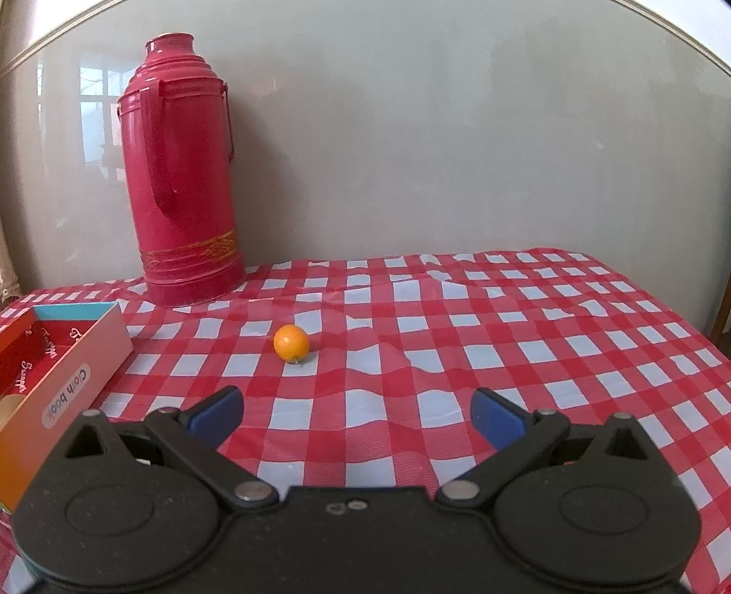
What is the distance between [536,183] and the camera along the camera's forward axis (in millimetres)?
509

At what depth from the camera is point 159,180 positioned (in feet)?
1.040

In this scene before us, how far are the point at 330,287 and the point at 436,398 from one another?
0.766 ft

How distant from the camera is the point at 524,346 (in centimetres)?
30.5

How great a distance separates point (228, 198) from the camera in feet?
1.376

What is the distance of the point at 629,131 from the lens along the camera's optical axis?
0.462 metres

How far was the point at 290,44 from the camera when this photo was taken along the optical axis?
1.345 feet

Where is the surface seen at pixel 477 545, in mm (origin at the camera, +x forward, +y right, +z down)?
(42, 17, 38)

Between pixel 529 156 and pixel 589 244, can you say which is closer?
pixel 529 156

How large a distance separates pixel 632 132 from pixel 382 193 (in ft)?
1.653

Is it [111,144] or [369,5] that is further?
[111,144]

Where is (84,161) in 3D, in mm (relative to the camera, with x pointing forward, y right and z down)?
(445, -501, -250)

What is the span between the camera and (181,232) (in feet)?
1.221

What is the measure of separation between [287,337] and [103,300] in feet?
1.092

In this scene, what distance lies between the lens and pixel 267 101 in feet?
1.461

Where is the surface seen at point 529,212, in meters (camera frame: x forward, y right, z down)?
(0.529, 0.274, -0.142)

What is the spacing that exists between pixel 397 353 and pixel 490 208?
34.3cm

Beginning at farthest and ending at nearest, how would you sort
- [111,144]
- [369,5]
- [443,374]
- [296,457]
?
1. [111,144]
2. [369,5]
3. [443,374]
4. [296,457]

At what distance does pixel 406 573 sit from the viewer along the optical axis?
0.037m

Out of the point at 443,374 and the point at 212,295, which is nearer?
the point at 443,374

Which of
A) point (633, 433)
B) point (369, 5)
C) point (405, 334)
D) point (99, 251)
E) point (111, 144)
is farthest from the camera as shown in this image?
point (99, 251)

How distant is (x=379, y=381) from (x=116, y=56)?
2.146ft

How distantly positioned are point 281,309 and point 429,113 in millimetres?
352
